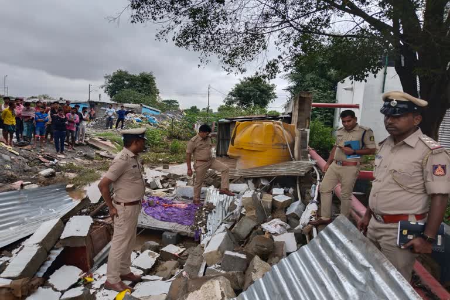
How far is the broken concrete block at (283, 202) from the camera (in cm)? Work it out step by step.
Opposite edges: (272, 201), (292, 201)
Actual size ≈ 32.9 cm
Size in pixels = 292 - 272 = 20 px
Focal length ≈ 280 px
Depth = focal length * actual size / size in pixels = 280 * 32.9 / 20 = 460.6 cm
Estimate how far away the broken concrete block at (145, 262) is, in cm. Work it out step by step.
Opposite edges: (150, 250), (139, 269)
Actual size ≈ 28.7 cm
Size in pixels = sqrt((150 - 139)^2 + (269 - 250)^2) = 22 px
Depth = focal length * actual size / size in pixels = 280 * 28.7 / 22 = 365.3 cm
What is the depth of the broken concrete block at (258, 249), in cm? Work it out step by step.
Opposite edges: (249, 240), (273, 252)
Actual size ≈ 28.4 cm
Size in pixels = sqrt((273 - 249)^2 + (252 - 240)^2) = 27 px
Depth = focal length * actual size / size in pixels = 280 * 28.4 / 27 = 294.5 cm
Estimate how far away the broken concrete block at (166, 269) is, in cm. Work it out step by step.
Opposite edges: (176, 260), (162, 279)
Actual size ≈ 29.4 cm
Size in pixels = sqrt((176 - 162)^2 + (279 - 260)^2) = 24 px
Depth = focal length * actual size / size in pixels = 280 * 29.4 / 24 = 343.0 cm
